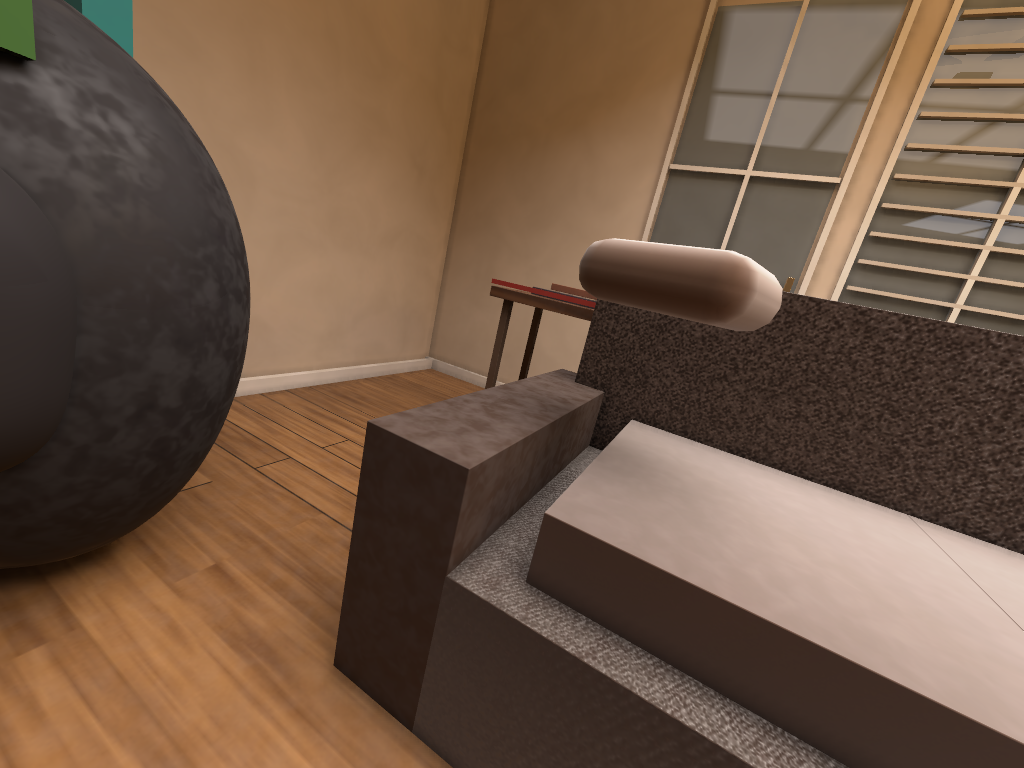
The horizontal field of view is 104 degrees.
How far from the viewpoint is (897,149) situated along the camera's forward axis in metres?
1.924

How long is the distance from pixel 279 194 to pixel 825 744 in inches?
99.22

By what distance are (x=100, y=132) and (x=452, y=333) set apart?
261.3cm

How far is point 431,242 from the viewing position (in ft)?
9.830

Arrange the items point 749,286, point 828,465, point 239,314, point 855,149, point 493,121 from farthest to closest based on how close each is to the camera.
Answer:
1. point 493,121
2. point 855,149
3. point 828,465
4. point 239,314
5. point 749,286

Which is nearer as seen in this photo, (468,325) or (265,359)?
(265,359)

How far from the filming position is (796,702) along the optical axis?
0.524 meters

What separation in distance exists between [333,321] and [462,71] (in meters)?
1.932

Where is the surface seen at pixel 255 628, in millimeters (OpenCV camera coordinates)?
(-566, 539, 884)

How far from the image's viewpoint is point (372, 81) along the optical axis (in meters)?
2.195

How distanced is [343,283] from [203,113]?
975 mm

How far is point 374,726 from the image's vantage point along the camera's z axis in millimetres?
754

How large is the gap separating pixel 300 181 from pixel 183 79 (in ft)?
1.795

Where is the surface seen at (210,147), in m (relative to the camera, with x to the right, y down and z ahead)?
(-1.249, -0.980, 1.662)

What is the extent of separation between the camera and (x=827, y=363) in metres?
1.066

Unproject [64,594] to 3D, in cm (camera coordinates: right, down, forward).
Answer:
(-96.3, 45.3, 86.3)

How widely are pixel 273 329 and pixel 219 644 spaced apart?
1.682m

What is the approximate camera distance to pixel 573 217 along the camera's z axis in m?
2.689

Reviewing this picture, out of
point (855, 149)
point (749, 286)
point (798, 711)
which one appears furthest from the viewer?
point (855, 149)

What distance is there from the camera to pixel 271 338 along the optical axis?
214.3 cm

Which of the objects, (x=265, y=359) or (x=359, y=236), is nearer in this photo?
(x=265, y=359)

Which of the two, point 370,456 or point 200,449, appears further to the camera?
point 200,449

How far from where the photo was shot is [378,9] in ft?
6.893
